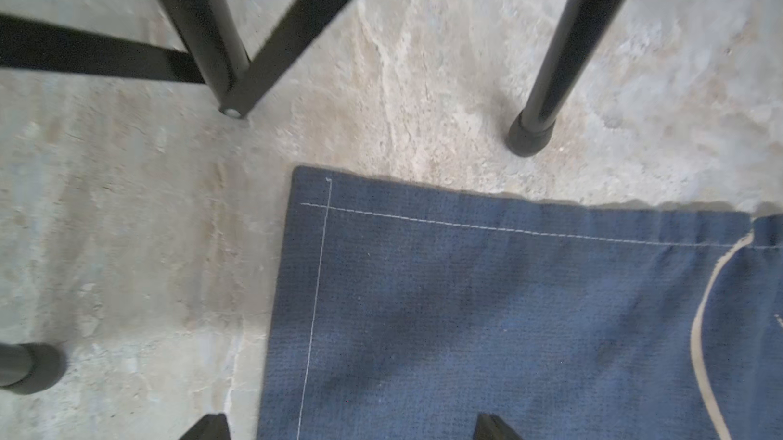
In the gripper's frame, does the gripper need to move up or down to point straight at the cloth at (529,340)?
Down.
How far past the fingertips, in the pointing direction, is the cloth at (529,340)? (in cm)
5.7 centimeters.
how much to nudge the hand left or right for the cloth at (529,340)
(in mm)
85 millimeters right.
